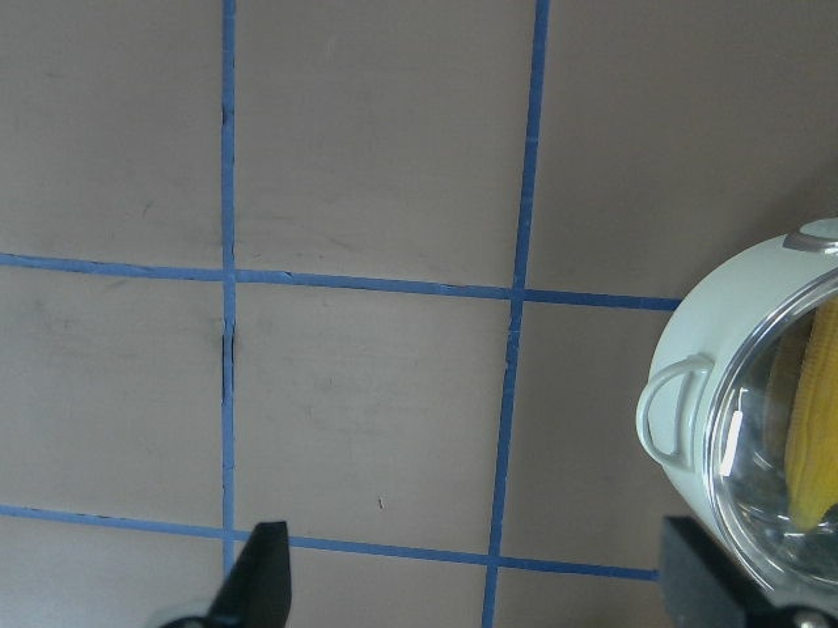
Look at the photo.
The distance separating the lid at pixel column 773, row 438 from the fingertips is 15 inches.
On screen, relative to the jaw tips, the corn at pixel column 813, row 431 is higher.
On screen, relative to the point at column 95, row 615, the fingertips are higher.
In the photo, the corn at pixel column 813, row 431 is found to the right of the gripper.
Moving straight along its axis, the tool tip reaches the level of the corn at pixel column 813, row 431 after 10 inches.
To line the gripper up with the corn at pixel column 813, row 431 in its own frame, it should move 10 inches right and 2 inches down.
